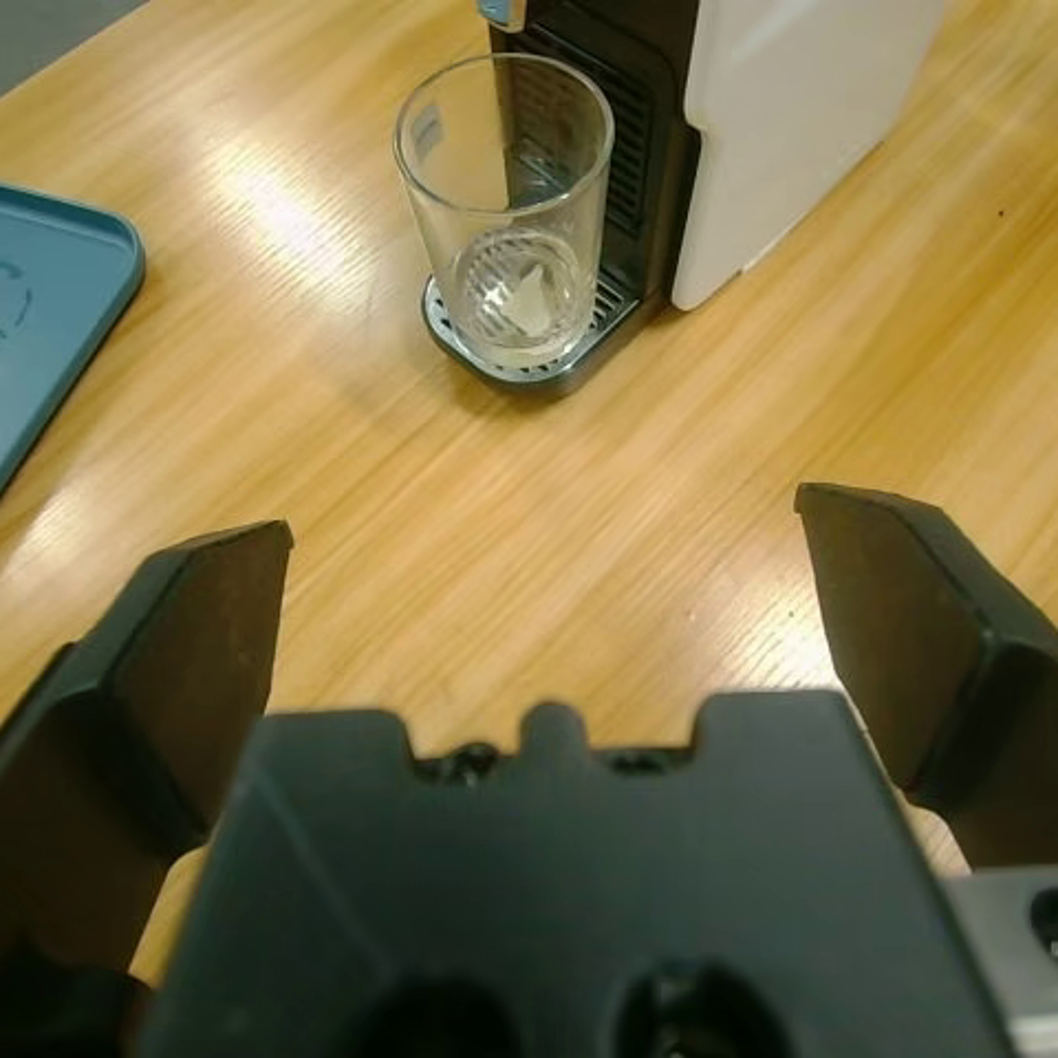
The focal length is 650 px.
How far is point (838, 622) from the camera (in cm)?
10.5
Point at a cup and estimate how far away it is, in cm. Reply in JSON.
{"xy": [503, 142], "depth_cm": 25.4}
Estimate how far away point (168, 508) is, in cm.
29.7
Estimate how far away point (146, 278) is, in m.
0.340
